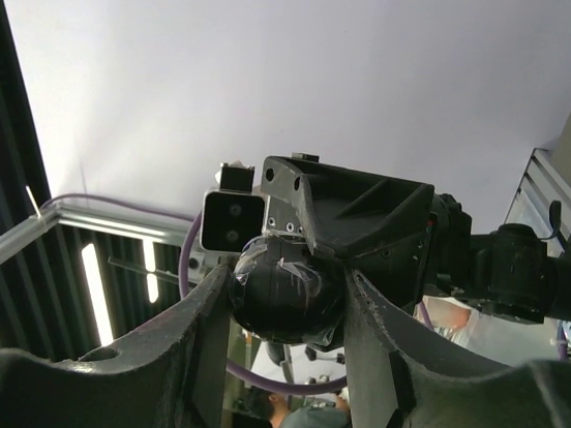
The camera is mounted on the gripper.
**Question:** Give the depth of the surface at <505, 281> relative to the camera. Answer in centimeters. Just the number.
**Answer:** 36.0

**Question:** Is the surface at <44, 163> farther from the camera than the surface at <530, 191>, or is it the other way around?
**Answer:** surface at <44, 163>

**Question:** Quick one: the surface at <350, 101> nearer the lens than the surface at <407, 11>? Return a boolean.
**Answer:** false

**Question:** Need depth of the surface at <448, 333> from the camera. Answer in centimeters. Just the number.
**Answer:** 93.0

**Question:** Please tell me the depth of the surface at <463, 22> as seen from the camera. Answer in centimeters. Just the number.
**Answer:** 55.9

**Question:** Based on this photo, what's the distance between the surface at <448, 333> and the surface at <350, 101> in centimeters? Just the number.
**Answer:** 60.5

